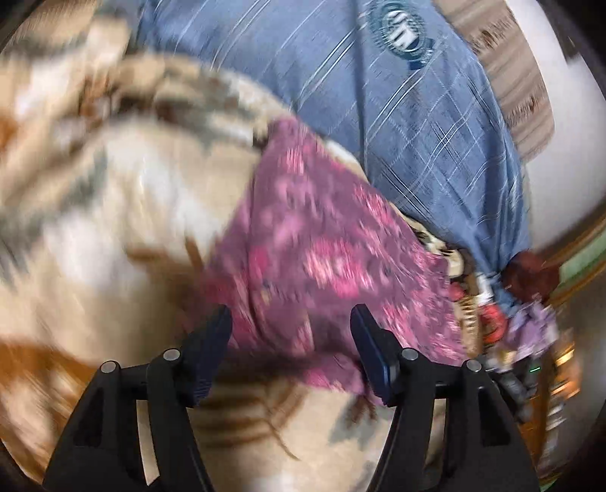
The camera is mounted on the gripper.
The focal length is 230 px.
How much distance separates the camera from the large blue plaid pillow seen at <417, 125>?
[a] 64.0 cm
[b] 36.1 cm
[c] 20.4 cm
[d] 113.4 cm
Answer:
[b] 36.1 cm
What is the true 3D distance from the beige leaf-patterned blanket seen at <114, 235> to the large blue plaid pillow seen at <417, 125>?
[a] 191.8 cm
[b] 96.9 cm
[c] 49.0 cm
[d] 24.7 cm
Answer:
[c] 49.0 cm
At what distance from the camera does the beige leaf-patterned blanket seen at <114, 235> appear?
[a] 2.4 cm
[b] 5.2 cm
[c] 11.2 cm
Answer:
[c] 11.2 cm
